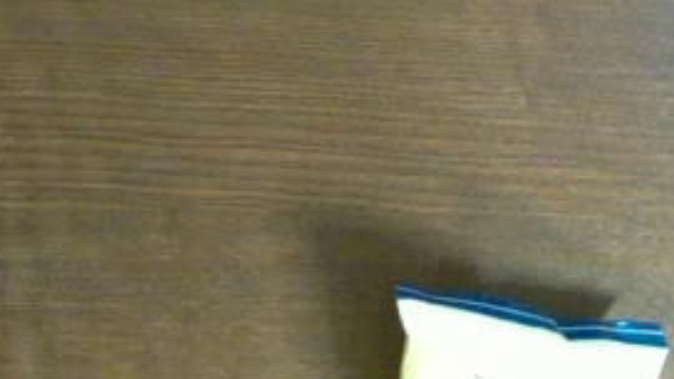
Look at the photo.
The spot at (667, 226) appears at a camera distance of 39.7 centimeters.
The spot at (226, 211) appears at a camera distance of 37.2 centimeters.
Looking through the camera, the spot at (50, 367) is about 35.9 centimeters away.
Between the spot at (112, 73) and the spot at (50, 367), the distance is 13.8 centimeters.
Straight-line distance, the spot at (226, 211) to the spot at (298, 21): 9.6 centimeters.
